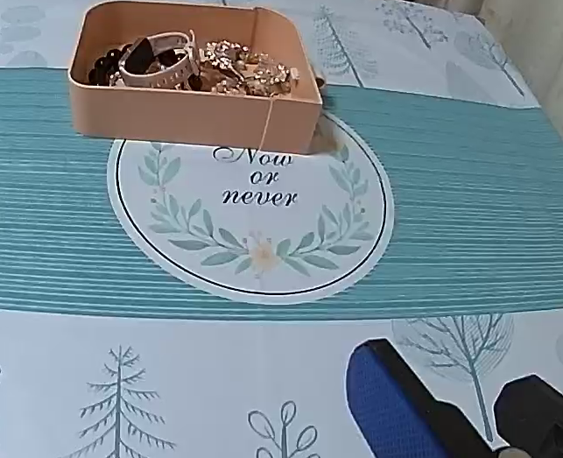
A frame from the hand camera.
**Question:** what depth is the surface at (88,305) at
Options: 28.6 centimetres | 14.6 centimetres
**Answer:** 28.6 centimetres

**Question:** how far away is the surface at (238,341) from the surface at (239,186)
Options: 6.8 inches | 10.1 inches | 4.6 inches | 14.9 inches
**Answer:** 4.6 inches

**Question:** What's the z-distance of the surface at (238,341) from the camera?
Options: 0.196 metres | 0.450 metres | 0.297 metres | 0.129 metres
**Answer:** 0.297 metres

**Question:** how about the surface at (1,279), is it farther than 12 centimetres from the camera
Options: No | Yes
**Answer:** Yes

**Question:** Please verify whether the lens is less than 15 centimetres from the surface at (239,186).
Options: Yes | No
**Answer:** No

